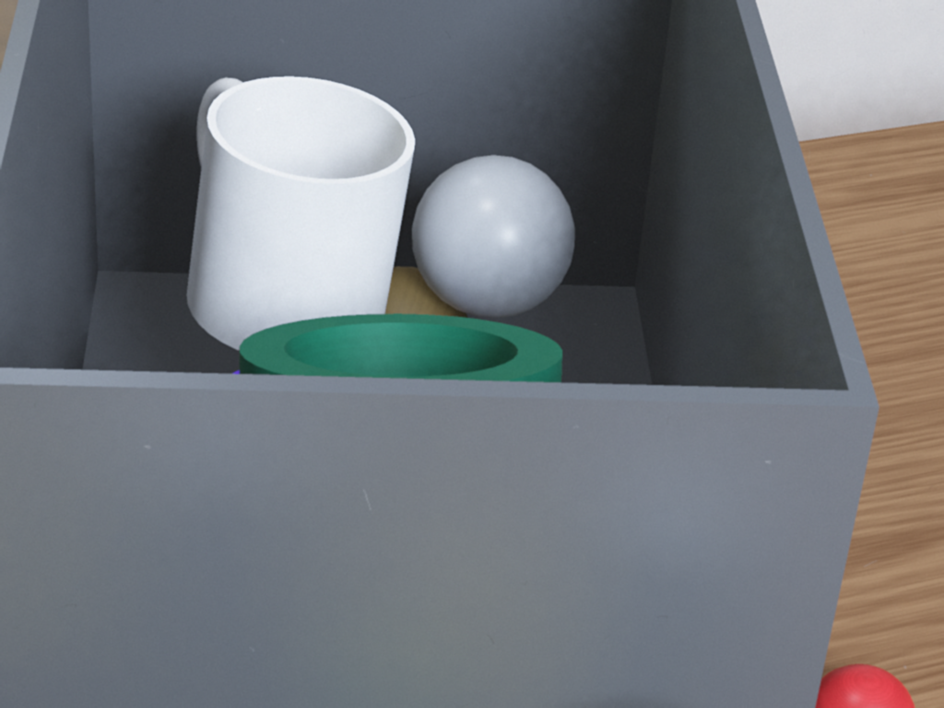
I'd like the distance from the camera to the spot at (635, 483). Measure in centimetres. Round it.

65

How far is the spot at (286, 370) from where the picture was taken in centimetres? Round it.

72

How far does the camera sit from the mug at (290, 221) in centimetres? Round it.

85

